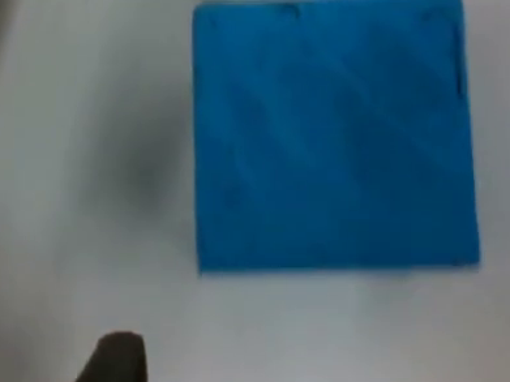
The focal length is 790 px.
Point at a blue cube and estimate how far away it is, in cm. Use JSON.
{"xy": [330, 108], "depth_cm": 14.0}
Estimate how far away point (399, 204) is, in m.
0.136
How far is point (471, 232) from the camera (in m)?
0.134
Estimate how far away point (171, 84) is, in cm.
19.4
